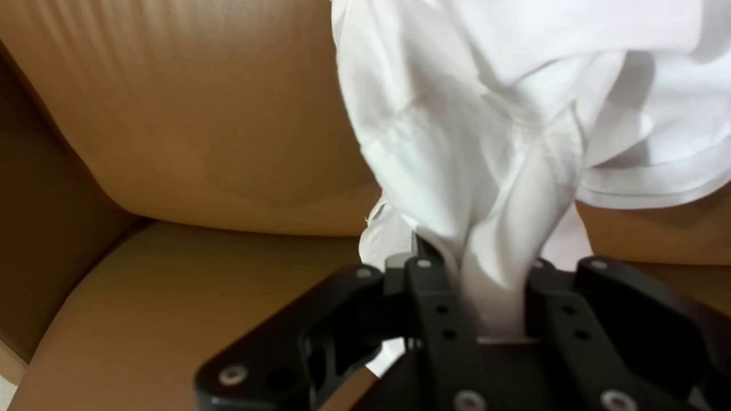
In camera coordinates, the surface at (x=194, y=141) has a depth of 61 centimeters.
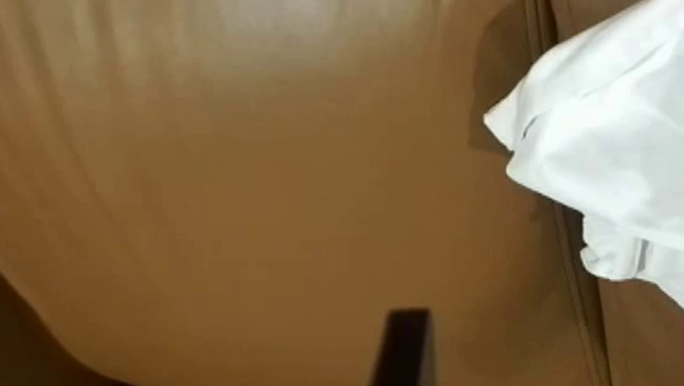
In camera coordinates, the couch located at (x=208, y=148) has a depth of 67 centimeters.
